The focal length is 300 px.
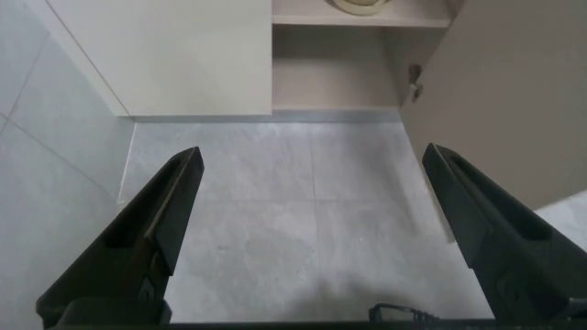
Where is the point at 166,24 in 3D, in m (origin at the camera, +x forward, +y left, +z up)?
(0.570, 0.239, 0.278)

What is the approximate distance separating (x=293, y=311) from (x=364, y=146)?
52.7 centimetres

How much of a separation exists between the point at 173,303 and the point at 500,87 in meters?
0.863

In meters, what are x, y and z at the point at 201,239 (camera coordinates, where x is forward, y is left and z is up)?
(0.808, 0.243, -0.192)

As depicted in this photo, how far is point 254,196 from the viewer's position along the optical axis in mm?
865

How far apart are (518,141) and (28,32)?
2.912 feet

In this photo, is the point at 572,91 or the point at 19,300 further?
the point at 19,300

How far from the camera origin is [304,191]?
0.884 m

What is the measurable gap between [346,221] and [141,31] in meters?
0.674

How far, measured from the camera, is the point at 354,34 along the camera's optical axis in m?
0.996

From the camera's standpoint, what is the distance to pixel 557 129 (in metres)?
0.453

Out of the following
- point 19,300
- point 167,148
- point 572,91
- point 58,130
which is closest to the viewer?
point 572,91

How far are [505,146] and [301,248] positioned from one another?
0.528 m

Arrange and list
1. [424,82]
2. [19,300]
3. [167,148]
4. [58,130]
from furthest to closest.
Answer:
[167,148]
[424,82]
[58,130]
[19,300]

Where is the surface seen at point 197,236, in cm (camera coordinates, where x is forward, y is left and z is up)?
(81.1, 25.4, -18.2)

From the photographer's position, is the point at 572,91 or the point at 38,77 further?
the point at 38,77

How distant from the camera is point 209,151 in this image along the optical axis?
90.5 cm

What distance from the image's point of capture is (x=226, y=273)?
780mm

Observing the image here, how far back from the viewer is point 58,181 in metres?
0.602

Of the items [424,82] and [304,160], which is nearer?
[424,82]

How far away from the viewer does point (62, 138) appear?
0.614m

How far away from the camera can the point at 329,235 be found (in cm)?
83.7

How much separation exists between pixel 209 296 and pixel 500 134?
2.455ft
